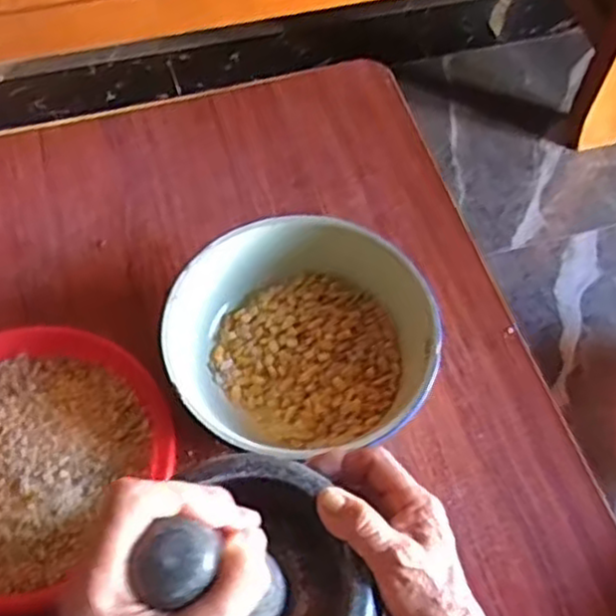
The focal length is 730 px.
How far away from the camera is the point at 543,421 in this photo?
0.56 meters

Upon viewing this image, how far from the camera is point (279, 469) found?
0.43m

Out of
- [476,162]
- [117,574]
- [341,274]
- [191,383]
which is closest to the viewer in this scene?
[117,574]

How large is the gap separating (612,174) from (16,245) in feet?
4.53

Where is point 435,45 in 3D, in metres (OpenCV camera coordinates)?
(0.301, -0.621, 1.755)

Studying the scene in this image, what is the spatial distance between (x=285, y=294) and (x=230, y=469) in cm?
20.4

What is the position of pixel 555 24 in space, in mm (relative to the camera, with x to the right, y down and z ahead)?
(602, -688, 1806)

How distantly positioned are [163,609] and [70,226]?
0.44m

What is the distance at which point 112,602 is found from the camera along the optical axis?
0.903ft

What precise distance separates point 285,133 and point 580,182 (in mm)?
1090

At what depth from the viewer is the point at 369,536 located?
0.39 m

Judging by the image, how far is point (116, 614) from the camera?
0.27 metres

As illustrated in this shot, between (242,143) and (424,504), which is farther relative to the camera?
(242,143)

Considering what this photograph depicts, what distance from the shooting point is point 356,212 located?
2.193 ft

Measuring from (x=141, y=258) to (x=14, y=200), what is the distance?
13.7 cm

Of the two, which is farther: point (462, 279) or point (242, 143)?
point (242, 143)

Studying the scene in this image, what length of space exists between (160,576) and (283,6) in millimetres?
1002

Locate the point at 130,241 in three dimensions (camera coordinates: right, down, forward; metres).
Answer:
(-0.156, -0.058, 0.642)

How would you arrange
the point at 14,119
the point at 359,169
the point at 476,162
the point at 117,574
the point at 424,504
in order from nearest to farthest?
the point at 117,574, the point at 424,504, the point at 359,169, the point at 14,119, the point at 476,162

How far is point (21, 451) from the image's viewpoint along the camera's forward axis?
51.4cm

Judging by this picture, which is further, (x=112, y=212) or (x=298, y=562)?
(x=112, y=212)

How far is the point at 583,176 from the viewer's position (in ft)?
5.31

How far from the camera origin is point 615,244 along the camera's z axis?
1461 millimetres
